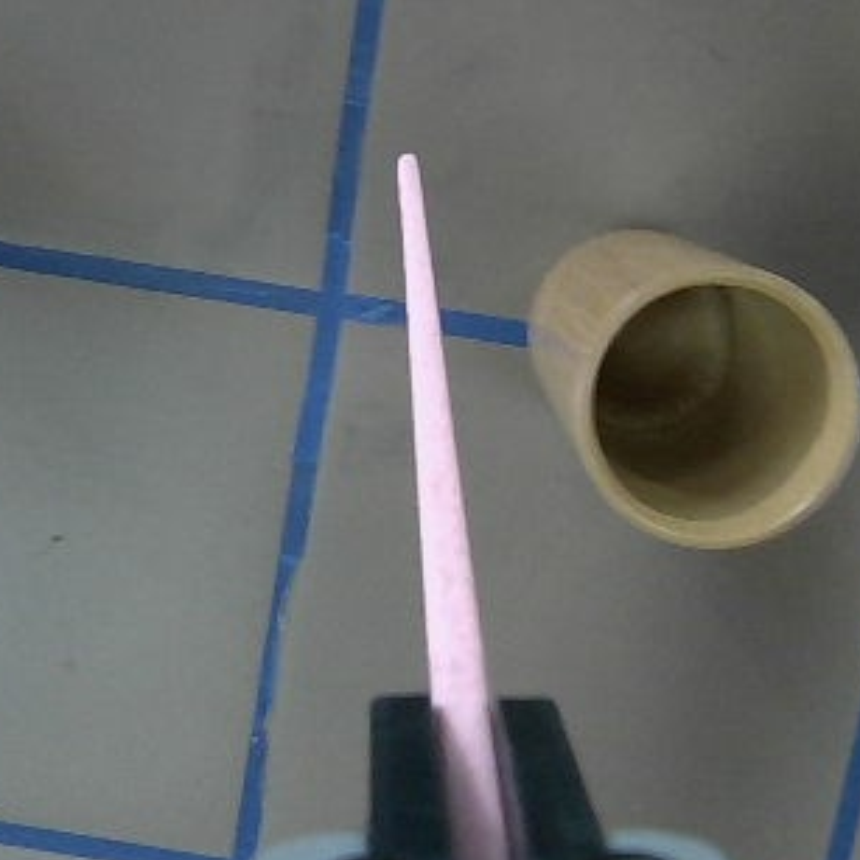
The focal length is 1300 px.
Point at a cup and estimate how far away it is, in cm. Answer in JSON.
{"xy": [701, 385], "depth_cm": 48.3}
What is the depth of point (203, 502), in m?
0.510
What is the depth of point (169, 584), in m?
0.516
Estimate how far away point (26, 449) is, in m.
0.509
